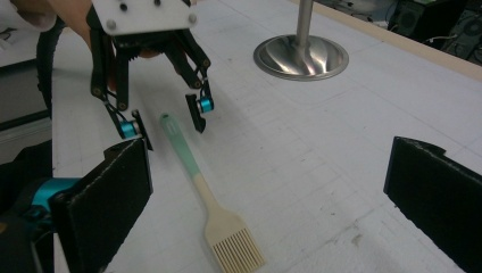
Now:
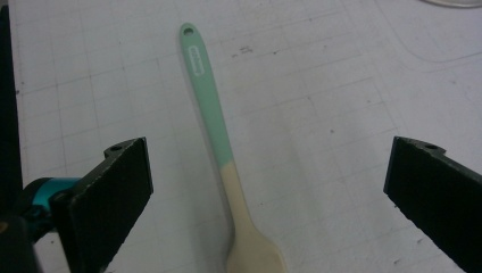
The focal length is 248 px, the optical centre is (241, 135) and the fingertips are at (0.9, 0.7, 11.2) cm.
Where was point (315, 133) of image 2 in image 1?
[251, 150]
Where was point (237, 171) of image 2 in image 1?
[204, 178]
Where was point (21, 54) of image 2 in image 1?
[58, 148]
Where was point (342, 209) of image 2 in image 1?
[278, 187]
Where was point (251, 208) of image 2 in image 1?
[217, 198]
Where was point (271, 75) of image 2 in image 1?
[218, 128]
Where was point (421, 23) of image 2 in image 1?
[299, 89]
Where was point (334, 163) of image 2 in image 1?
[267, 163]
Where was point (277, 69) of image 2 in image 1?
[222, 124]
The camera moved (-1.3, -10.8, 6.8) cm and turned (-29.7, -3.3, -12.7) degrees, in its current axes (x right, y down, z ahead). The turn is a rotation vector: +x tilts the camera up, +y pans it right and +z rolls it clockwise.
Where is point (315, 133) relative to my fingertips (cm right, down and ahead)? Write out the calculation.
Same point in image 1: (251, 150)
Lens distortion: small
Corrected for the turn = (251, 150) rotated by (29.7, 3.3, 12.7) degrees = (279, 18)
Shift in y = 18 − 133 = -115 px
Pixels from centre = 18 − 135 = -117 px
Depth = (focal length × move down − pixels from centre × move ahead) / shift = (248 × (-10.8) − (-117) × 6.8) / (-115) = (-2678.4 − (-795.6)) / (-115) = -1882.8 / (-115) = 16.4 cm
Right of the camera = (x − centre x) × depth / focal length = (315 − 241) × 16.4 / 248 = 4.9 cm
Down from the camera = (y − centre y) × depth / focal length = (133 − 135) × 16.4 / 248 = -0.1 cm
Offset = (right, down, depth) − fingertips = (4.9, -0.1, 16.4) − (0.9, 0.7, 11.2) = (4.0, -0.8, 5.2) cm
If I closed now, would that point be between the fingertips? no
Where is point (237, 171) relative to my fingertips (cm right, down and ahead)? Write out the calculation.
Same point in image 1: (204, 178)
Lens distortion: small
Corrected for the turn = (204, 178) rotated by (29.7, 3.3, 12.7) degrees = (223, 38)
Shift in y = 38 − 171 = -133 px
Pixels from centre = 38 − 135 = -97 px
Depth = (focal length × move down − pixels from centre × move ahead) / shift = (248 × (-10.8) − (-97) × 6.8) / (-133) = (-2678.4 − (-659.6)) / (-133) = -2018.8 / (-133) = 15.2 cm
Right of the camera = (x − centre x) × depth / focal length = (237 − 241) × 15.2 / 248 = -0.2 cm
Down from the camera = (y − centre y) × depth / focal length = (171 − 135) × 15.2 / 248 = 2.2 cm
Offset = (right, down, depth) − fingertips = (-0.2, 2.2, 15.2) − (0.9, 0.7, 11.2) = (-1.1, 1.5, 4.0) cm
If I closed now, would that point be between the fingertips? no
